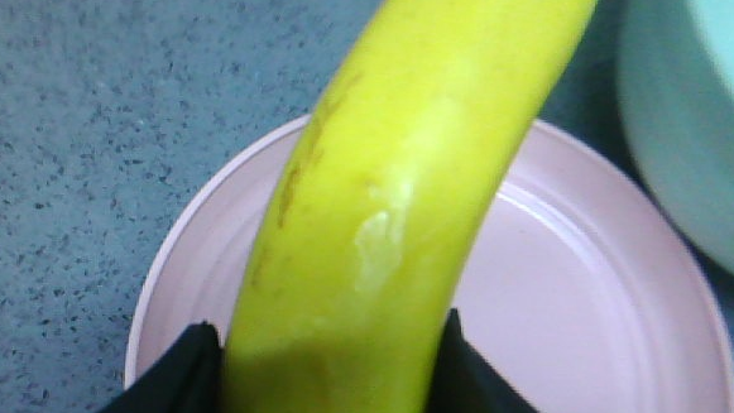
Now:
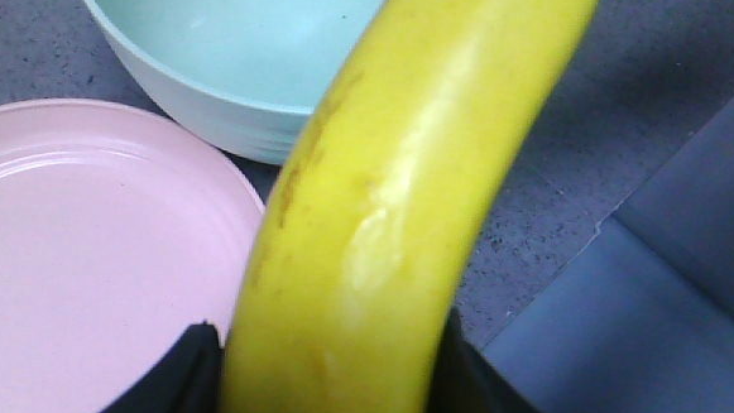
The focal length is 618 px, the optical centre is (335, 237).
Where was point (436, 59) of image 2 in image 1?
moved
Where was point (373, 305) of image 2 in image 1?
moved
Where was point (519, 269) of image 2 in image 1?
out of view
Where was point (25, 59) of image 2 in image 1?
hidden
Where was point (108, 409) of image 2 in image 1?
on the gripper
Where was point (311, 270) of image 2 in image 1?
moved
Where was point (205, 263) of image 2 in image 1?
[612, 375]
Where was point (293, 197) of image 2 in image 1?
moved
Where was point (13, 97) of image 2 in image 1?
hidden
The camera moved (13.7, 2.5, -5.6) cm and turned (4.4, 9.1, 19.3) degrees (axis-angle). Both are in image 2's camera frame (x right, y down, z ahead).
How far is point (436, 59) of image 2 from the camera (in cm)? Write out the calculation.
Same point in image 1: it moved, so can't triangulate
Depth ≈ 10.4 cm
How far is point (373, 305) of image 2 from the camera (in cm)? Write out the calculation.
Same point in image 1: it moved, so can't triangulate
Depth ≈ 9.8 cm
